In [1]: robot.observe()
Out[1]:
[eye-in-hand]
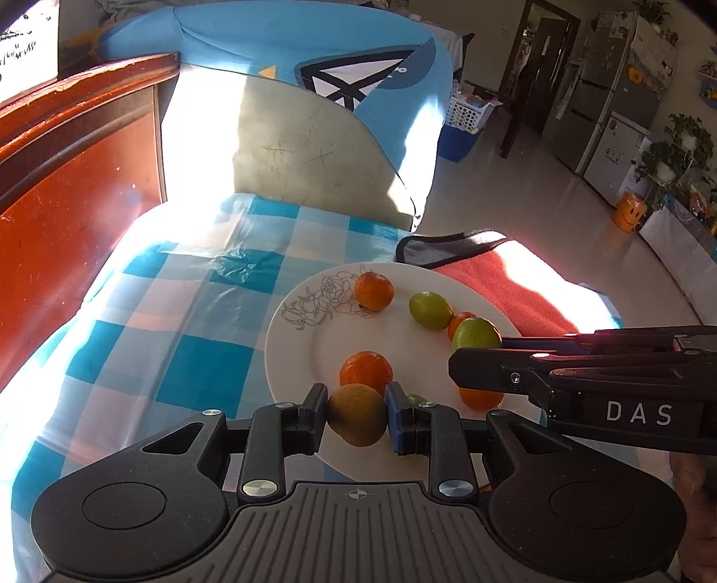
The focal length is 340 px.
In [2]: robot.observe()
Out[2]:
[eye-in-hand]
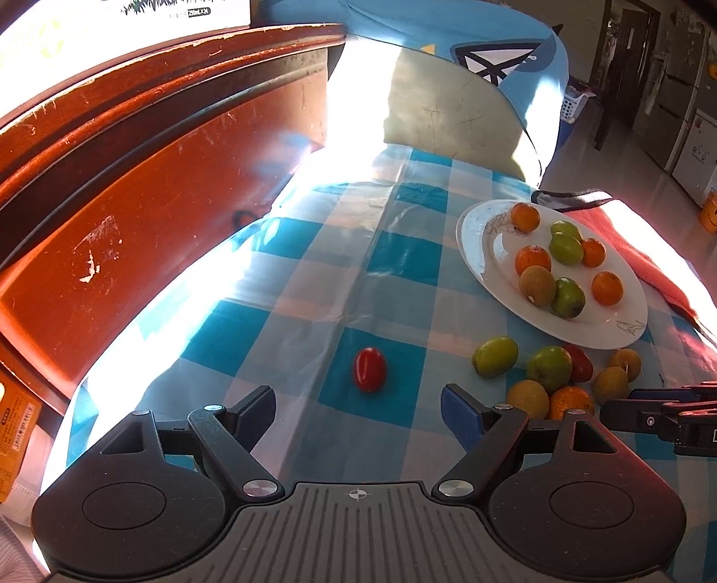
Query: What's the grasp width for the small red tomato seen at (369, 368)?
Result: 0.8 inches.
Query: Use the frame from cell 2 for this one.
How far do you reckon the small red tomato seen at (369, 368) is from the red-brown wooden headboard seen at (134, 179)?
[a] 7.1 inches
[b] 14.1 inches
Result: a
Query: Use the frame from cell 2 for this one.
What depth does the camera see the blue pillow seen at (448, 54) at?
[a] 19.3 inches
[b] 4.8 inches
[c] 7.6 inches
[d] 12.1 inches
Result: d
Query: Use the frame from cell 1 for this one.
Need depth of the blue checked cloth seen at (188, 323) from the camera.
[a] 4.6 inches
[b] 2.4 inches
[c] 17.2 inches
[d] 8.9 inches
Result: d
